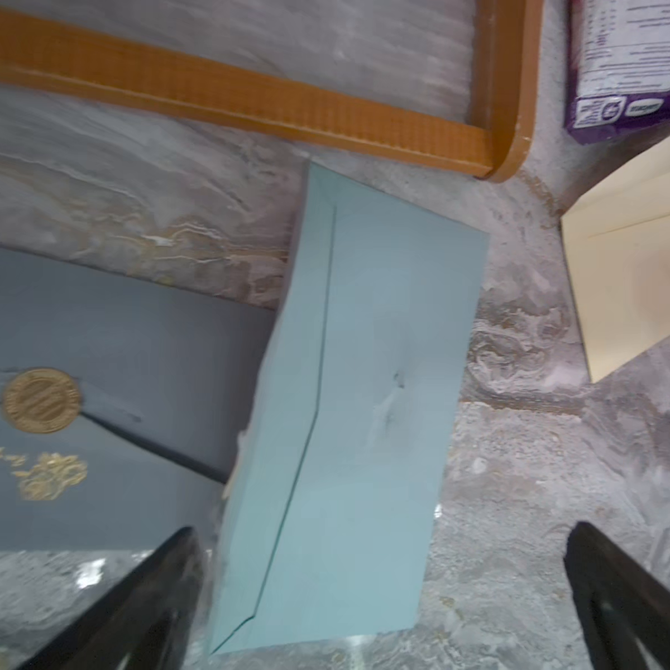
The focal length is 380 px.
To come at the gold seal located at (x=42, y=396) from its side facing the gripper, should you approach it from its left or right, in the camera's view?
right
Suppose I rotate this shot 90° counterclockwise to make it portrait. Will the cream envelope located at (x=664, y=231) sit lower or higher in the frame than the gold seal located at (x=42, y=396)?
higher
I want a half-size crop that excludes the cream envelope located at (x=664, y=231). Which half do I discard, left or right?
right
